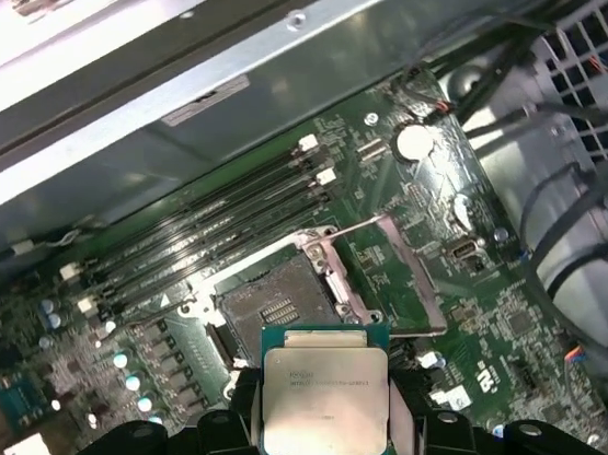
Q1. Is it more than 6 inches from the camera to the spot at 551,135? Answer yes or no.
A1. Yes

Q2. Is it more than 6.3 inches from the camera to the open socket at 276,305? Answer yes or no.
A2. Yes

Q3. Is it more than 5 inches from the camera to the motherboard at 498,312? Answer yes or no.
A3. Yes

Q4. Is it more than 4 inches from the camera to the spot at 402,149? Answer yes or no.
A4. Yes

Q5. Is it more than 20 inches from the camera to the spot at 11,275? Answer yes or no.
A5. No

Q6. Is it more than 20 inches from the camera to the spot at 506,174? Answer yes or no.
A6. No

